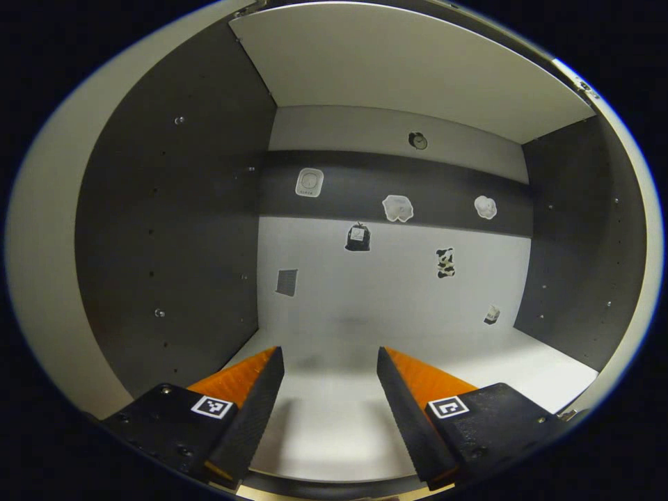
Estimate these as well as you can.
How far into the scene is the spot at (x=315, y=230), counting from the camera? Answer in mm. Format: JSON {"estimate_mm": 311}
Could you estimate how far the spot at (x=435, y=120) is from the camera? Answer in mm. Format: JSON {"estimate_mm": 290}
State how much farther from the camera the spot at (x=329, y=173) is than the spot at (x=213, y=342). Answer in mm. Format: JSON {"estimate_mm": 114}
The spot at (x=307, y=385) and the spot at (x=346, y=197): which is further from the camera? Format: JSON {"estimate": "spot at (x=346, y=197)"}
